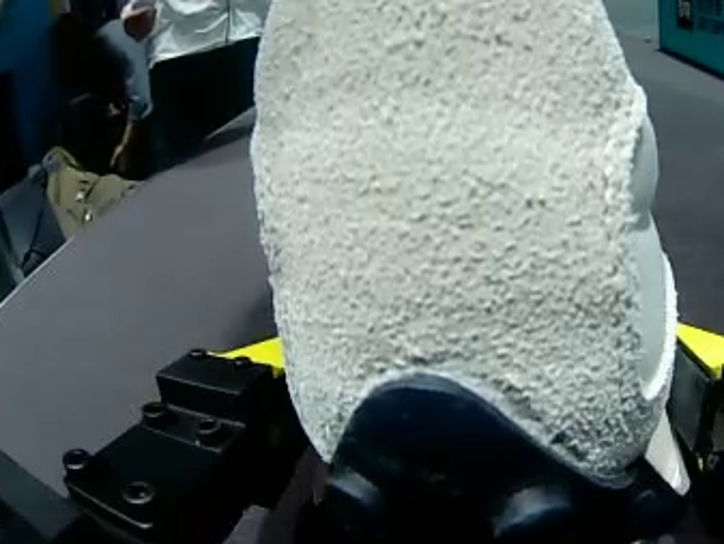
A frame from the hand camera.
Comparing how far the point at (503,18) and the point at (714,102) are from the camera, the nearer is the point at (503,18).
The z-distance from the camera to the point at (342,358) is 0.07 meters.
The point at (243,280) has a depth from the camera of 0.23 meters.
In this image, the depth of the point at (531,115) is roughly 0.05 meters.
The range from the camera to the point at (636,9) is 1.89 meters.
